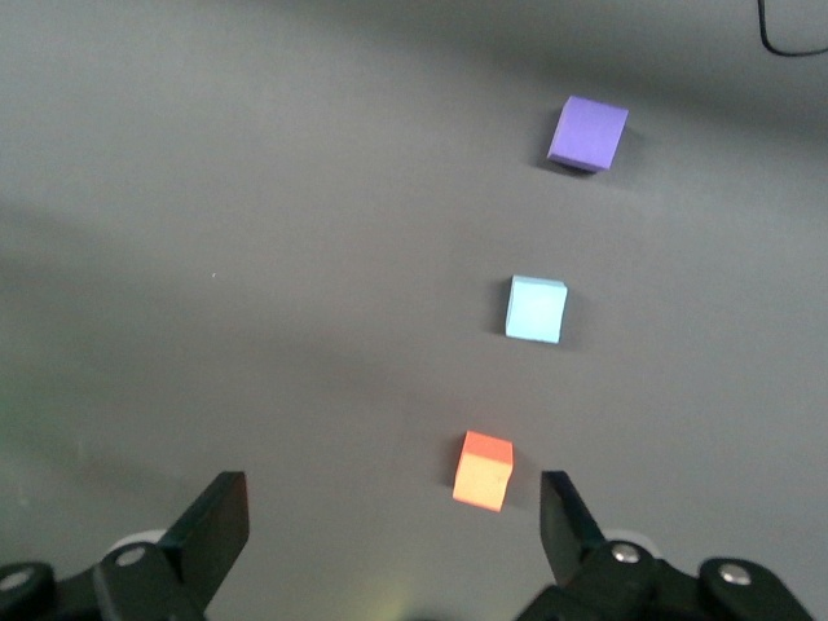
Would shoving the purple block at pixel (586,133) rightward bring it closer to the middle of the picture?
no
Rotate the picture 90 degrees clockwise: which edge, bottom or top, is the purple block at pixel (586,133) now closer to?
bottom
